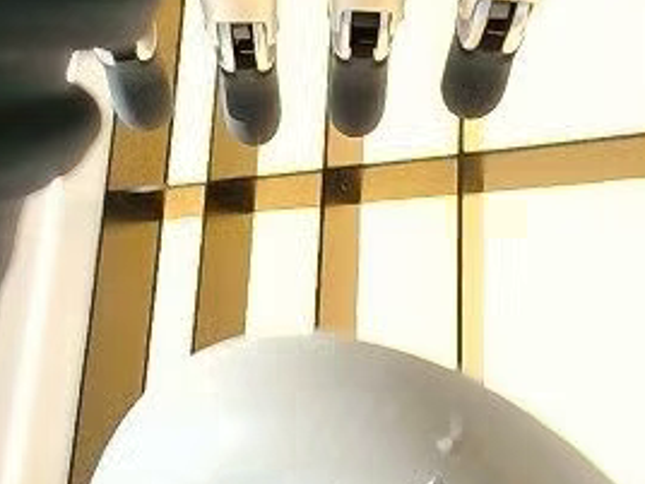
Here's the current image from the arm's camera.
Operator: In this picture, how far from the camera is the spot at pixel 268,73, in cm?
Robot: Around 18.9 centimeters.
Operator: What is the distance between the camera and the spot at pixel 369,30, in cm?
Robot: Around 18.7 centimeters.
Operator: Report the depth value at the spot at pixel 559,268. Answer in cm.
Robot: Around 81.0 centimeters.
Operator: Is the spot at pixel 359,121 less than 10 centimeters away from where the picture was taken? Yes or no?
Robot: No.
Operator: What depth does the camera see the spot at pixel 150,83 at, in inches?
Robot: Around 7.5 inches.
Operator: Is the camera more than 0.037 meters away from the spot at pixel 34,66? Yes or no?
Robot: Yes.
